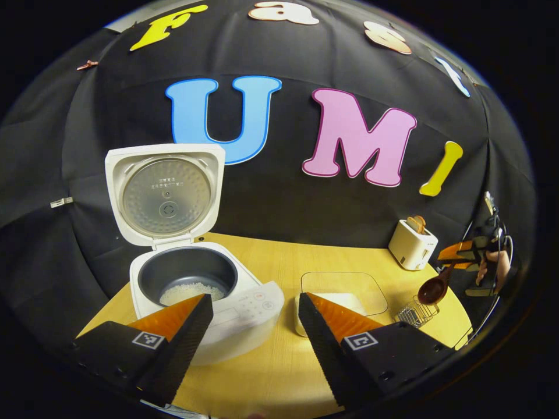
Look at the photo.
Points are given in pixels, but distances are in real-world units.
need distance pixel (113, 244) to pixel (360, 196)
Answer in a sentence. The Euclidean distance from pixel (113, 244) to pixel (360, 196) measures 987 millimetres.
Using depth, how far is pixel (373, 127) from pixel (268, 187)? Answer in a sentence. The distance separating pixel (373, 127) and pixel (268, 187) is roughly 385 millimetres.
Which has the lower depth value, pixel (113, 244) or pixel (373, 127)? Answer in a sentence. Comparing pixel (113, 244) and pixel (373, 127), the smaller distance from the camera belongs to pixel (373, 127).
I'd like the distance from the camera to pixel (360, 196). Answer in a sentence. Pixel (360, 196) sits 579 millimetres from the camera.
